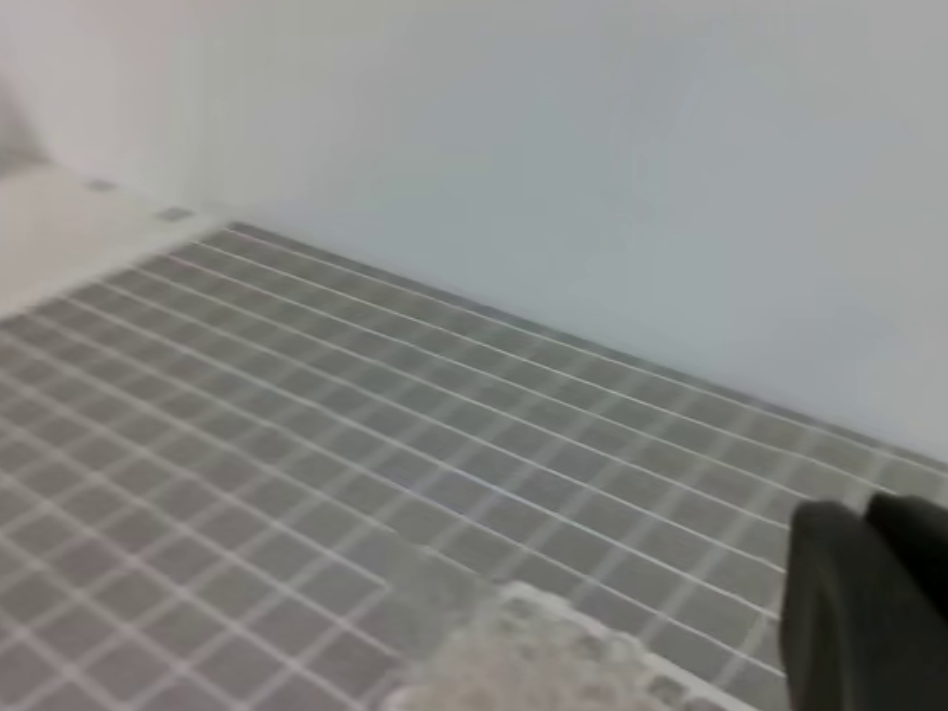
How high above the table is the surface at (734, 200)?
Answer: 13.6 centimetres
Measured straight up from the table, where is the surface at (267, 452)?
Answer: 0.0 centimetres
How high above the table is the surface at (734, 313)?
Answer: 5.7 centimetres
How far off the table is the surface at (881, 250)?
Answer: 12.6 centimetres
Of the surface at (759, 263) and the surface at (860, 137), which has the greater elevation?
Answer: the surface at (860, 137)
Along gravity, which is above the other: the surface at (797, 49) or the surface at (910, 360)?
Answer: the surface at (797, 49)
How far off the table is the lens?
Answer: 38.0 centimetres
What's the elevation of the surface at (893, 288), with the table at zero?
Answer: 10.4 centimetres
